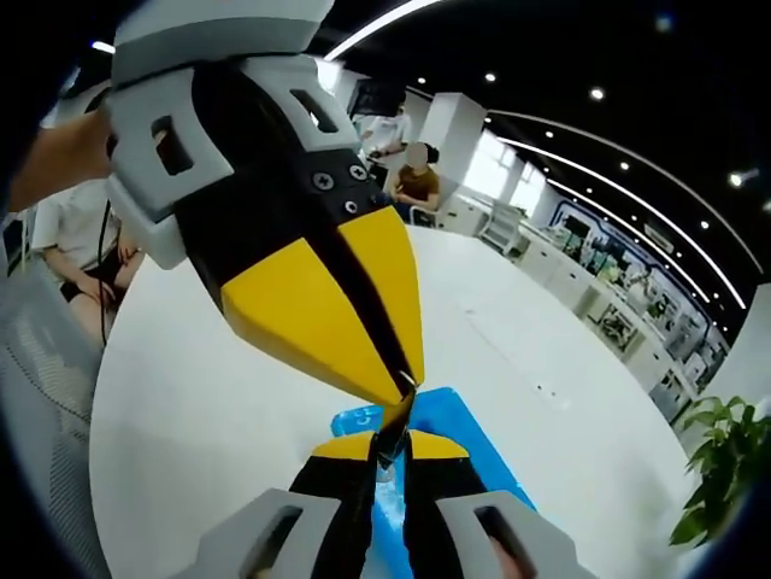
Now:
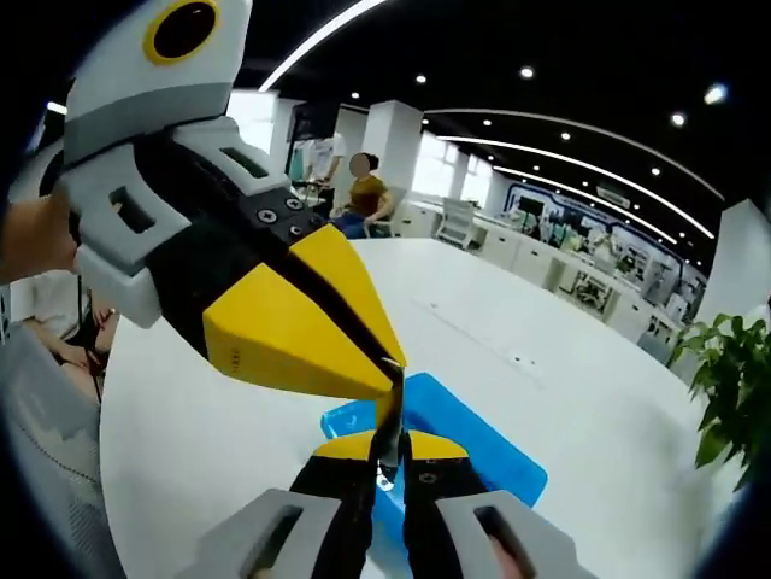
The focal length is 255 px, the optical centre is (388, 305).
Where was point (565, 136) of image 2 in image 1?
[624, 166]
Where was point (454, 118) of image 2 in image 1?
[517, 123]
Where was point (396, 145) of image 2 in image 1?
[456, 138]
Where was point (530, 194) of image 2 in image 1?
[578, 215]
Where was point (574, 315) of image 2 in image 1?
[599, 351]
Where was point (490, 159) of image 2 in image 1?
[546, 171]
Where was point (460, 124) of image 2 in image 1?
[522, 130]
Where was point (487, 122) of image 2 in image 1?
[549, 134]
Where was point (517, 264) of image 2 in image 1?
[553, 282]
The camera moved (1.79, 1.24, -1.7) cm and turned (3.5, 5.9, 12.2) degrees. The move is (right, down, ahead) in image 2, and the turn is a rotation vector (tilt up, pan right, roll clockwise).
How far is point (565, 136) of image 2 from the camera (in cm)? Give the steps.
Same point in image 1: (624, 166)
Lens distortion: too large to triangulate
Estimated depth ≈ 248.0 cm
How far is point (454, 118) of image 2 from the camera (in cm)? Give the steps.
Same point in image 1: (517, 123)
Lens distortion: too large to triangulate
Estimated depth ≈ 339.9 cm
